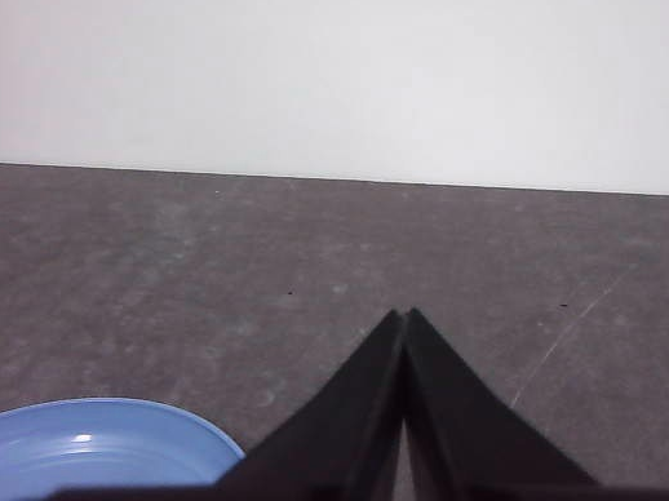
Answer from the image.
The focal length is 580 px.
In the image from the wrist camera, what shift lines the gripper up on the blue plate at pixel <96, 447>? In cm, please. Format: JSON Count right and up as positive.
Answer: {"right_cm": -15.9, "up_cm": -16.3}
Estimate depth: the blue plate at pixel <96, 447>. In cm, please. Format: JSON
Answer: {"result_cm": 30.4}
